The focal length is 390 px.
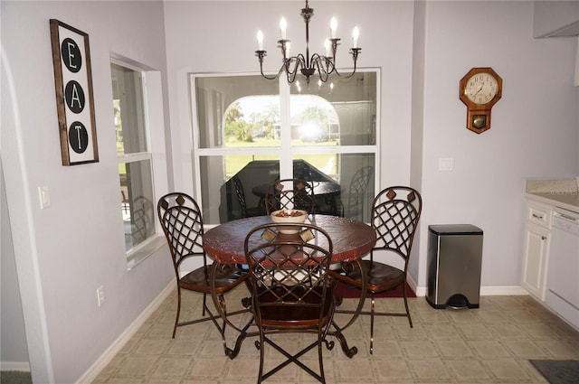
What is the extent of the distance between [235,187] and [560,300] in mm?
2920

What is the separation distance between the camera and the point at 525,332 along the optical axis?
2781 mm

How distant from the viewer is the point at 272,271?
2.06 metres

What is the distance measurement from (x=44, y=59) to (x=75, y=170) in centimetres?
60

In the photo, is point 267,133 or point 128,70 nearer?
point 128,70

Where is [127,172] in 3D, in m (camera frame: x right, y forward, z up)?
(-1.32, 3.12, 0.16)

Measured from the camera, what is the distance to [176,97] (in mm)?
3721

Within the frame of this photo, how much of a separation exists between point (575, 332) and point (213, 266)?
2618 millimetres

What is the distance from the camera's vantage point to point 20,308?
85.2 inches

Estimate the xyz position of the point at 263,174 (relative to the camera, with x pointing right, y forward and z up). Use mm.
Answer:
(-262, 3920, 175)

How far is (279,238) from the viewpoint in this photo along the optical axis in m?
2.46

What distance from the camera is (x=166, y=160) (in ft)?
11.8

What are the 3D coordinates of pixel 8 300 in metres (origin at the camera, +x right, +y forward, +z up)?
(-1.57, 2.15, -0.61)

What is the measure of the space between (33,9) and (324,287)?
2.01 meters

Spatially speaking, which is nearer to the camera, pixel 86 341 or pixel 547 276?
pixel 86 341

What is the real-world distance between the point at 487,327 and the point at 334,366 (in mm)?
1269

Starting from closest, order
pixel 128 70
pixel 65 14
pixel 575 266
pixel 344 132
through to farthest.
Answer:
pixel 65 14 → pixel 575 266 → pixel 128 70 → pixel 344 132

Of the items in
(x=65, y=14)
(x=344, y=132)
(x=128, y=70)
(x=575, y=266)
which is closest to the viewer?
(x=65, y=14)

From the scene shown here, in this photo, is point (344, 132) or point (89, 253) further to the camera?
point (344, 132)

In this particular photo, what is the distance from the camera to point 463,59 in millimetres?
3145

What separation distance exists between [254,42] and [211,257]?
222 centimetres

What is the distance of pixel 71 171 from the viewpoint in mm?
2156

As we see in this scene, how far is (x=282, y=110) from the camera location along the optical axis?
12.4 feet
